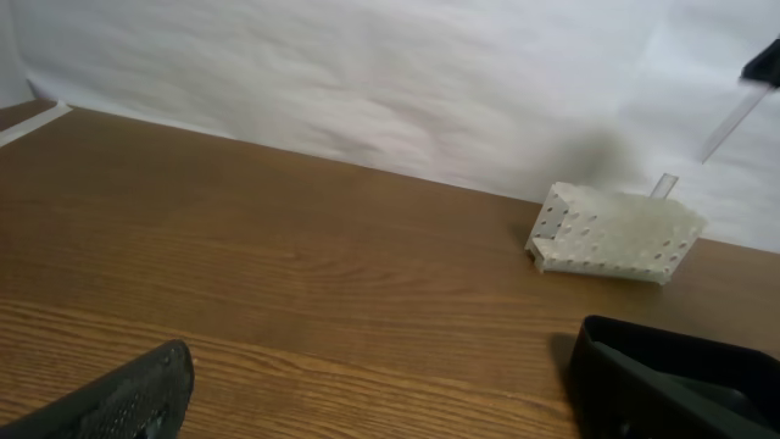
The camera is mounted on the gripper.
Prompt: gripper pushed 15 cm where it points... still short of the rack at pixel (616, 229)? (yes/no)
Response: yes

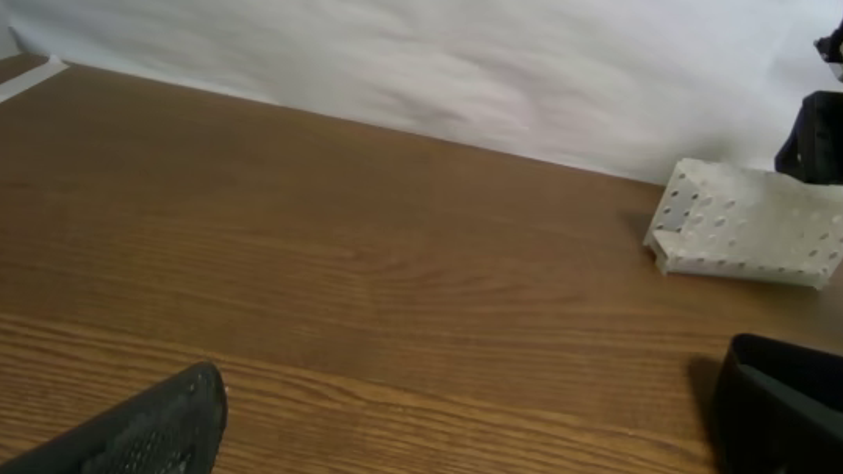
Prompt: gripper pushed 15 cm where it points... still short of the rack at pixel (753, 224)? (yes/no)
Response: yes

